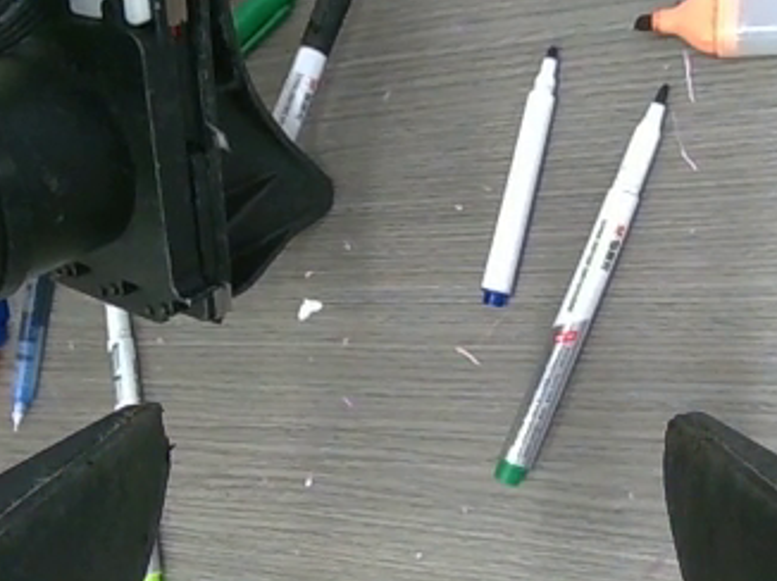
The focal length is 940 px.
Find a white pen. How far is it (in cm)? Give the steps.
Position in the image: (499, 277)
Edge pixels: (492, 306), (555, 49)
Apparent span = sqrt((555 - 492)^2 + (306 - 49)^2) = 265 px
Real span: about 8.7 cm
Depth = focal length * real span / apparent span = 940 * 8.7 / 265 = 30.9 cm
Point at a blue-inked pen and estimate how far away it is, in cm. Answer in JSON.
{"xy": [22, 403], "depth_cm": 39.6}
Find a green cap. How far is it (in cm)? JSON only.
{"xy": [265, 8], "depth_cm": 35.1}
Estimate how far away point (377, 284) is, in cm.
33.3
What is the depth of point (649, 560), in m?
0.29
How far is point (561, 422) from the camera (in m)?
0.30
